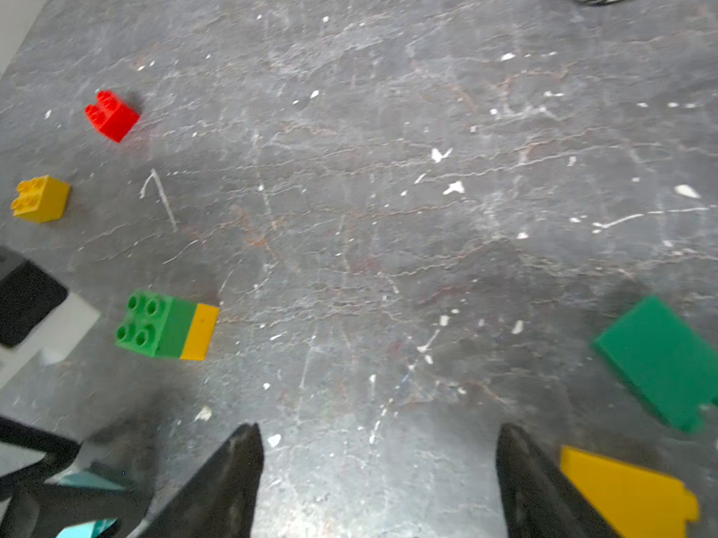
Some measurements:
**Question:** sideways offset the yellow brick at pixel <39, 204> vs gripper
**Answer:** Left 0.297 m

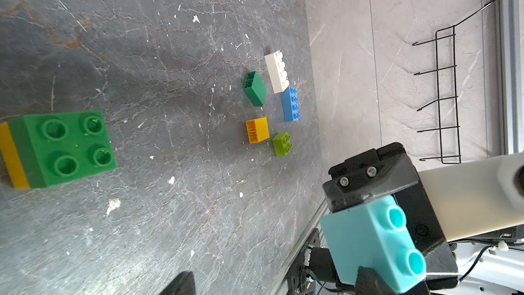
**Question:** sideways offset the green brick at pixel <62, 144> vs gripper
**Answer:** Left 0.102 m

